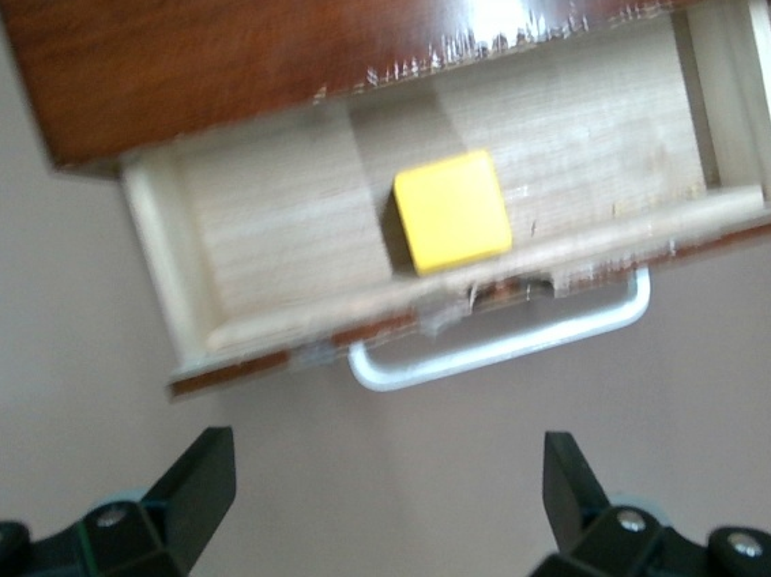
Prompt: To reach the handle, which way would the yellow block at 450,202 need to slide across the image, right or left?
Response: right

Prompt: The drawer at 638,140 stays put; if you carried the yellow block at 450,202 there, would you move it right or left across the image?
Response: right

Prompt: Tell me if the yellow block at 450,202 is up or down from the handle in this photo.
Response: up

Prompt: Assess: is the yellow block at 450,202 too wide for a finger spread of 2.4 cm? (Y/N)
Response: Y

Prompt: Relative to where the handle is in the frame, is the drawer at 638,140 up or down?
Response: up

